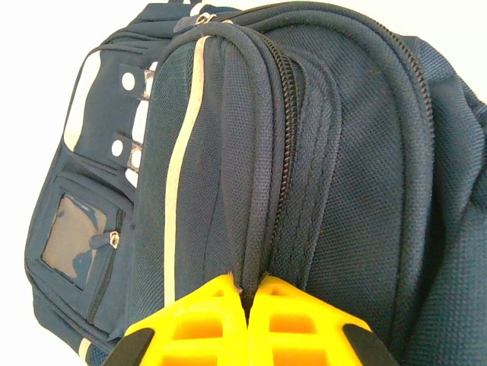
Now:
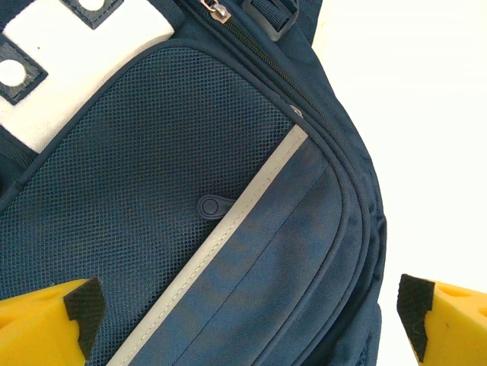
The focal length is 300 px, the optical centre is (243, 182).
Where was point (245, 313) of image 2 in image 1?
hidden
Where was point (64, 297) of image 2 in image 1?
on the gripper
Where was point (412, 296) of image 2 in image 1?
on the gripper
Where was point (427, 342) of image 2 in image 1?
on the gripper
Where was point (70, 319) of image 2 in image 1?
on the gripper
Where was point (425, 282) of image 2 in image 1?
on the gripper
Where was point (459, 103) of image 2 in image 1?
out of view
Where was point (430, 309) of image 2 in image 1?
on the gripper
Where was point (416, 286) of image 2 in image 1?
on the gripper
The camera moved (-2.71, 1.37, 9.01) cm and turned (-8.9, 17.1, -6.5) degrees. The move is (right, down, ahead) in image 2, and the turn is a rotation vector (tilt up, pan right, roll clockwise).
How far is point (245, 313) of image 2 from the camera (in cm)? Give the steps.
In image 1: hidden, so can't triangulate
Estimated depth ~ 17.0 cm
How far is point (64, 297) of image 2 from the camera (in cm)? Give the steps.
In image 1: it moves with the camera, so can't triangulate
Estimated depth ~ 7.8 cm
